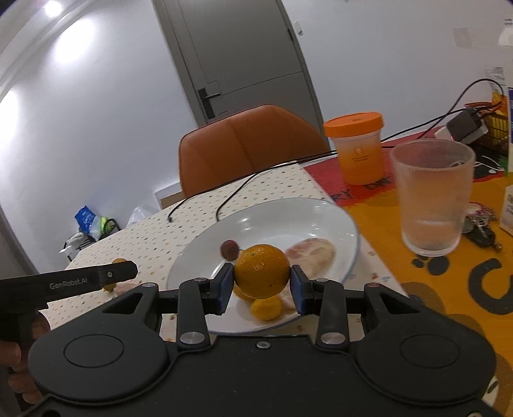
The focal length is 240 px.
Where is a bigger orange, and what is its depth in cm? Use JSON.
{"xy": [262, 268], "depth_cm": 12.5}
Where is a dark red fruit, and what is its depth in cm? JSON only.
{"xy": [230, 249], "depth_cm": 28.5}
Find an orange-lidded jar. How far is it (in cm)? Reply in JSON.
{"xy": [355, 135], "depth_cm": 32.6}
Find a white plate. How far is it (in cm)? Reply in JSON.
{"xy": [280, 223], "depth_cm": 31.0}
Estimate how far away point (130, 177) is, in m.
1.673
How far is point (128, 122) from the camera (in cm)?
150.2
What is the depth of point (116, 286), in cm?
32.4
